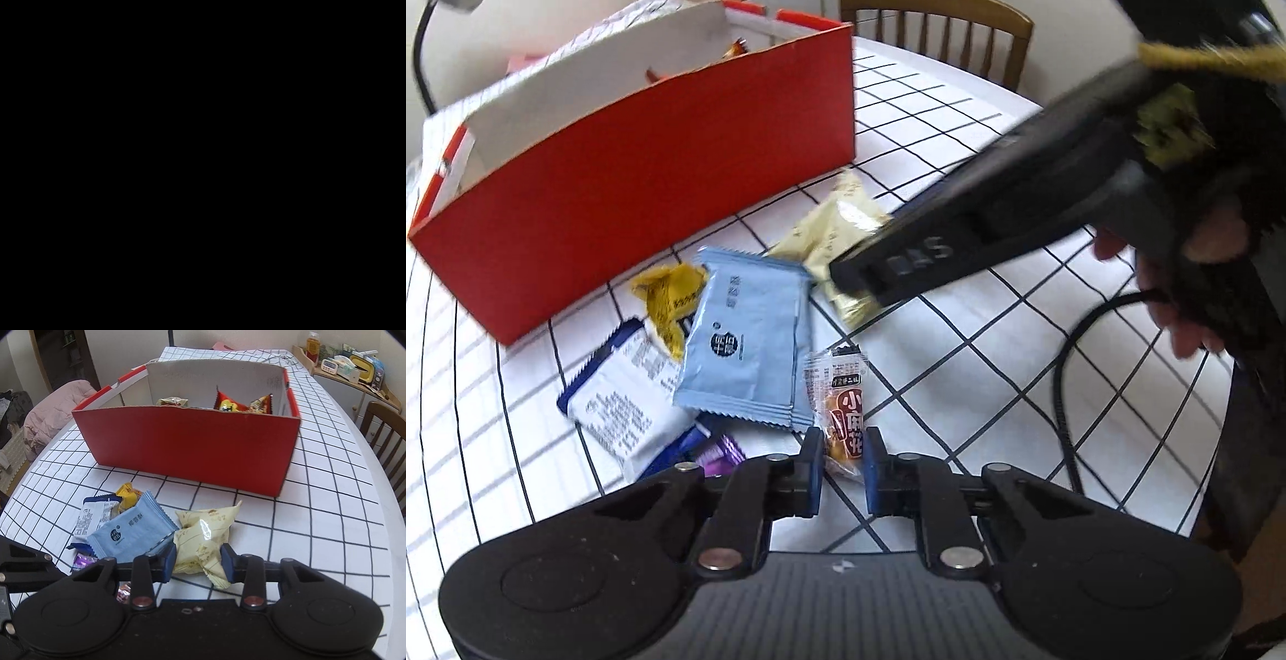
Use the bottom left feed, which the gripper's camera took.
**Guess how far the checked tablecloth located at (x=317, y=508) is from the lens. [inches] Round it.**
Approximately 8 inches.

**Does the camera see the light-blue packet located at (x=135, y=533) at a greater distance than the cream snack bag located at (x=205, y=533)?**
Yes

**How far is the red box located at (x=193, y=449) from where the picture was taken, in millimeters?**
That's 191 millimeters.

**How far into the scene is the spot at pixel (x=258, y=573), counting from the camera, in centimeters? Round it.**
Maybe 8 centimeters.

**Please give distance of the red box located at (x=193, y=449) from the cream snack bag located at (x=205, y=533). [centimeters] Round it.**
I'd say 9 centimeters.

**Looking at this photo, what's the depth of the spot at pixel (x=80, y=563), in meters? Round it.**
I'd say 0.17 meters.

